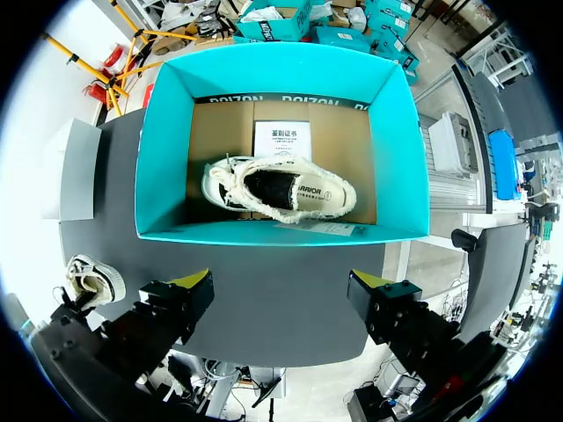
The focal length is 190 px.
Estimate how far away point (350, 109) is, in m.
0.338
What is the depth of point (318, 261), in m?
0.350
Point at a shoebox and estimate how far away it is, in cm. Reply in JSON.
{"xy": [362, 118], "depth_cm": 33.9}
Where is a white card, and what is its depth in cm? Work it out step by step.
Position in the image: (274, 136)
Opposite edges: (254, 139), (311, 141)
Apparent size = √((311 − 254)² + (141 − 139)²) = 57 px
Actual size ≈ 11.1 cm
Distance from the camera = focal length × actual size ÷ apparent size = 190 × 11.1 ÷ 57 = 37.0 cm
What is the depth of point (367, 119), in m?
0.339
